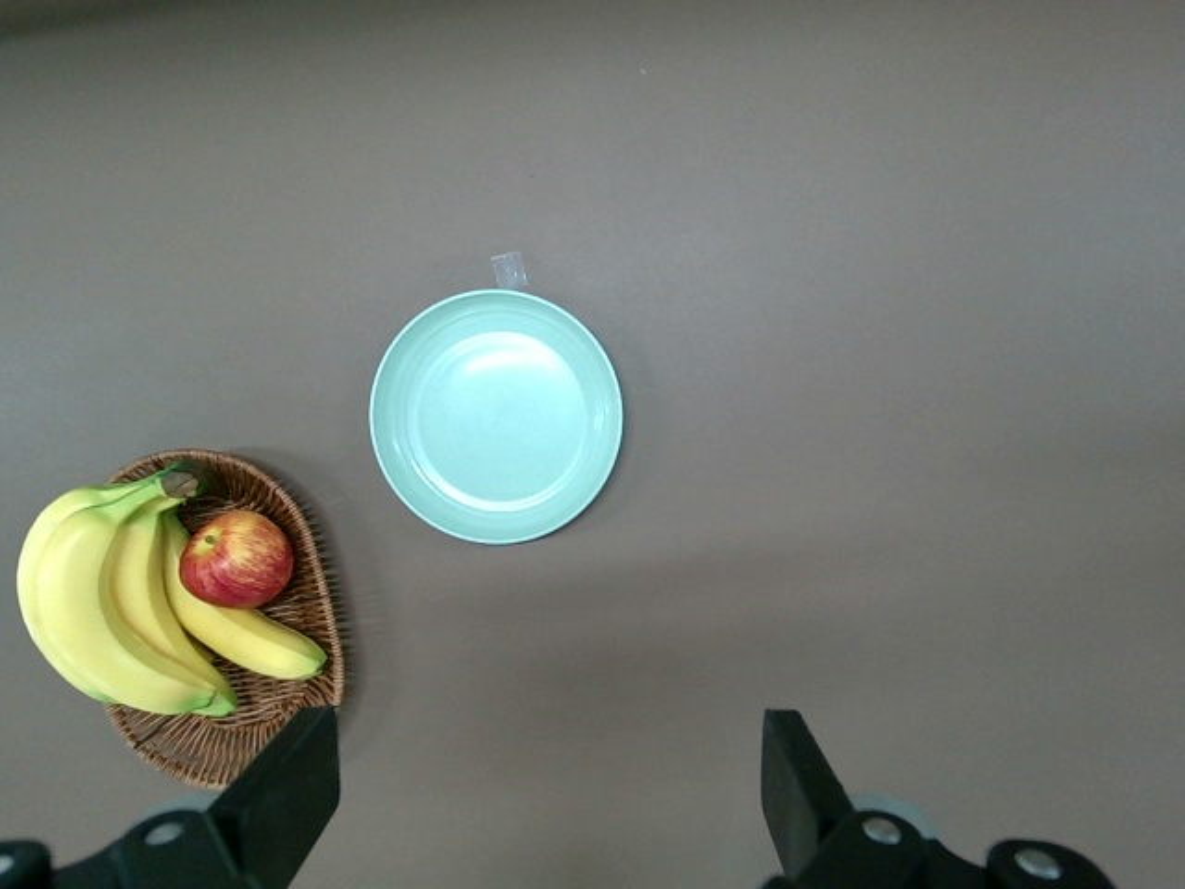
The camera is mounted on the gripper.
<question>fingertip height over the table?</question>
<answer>I'd estimate 16.6 in.</answer>
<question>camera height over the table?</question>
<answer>It's 22.9 in up.</answer>
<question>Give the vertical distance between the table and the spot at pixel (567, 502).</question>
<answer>It's 0.6 in up.</answer>
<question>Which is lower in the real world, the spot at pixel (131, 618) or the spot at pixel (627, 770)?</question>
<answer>It's the spot at pixel (627, 770).</answer>
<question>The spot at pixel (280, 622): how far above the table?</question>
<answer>It's 0.7 in up.</answer>
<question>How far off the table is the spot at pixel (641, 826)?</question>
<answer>It's 0.0 in up.</answer>
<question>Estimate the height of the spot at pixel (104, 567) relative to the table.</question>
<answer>It's 4.1 in up.</answer>
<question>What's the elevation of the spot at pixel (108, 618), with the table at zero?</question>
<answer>It's 4.2 in up.</answer>
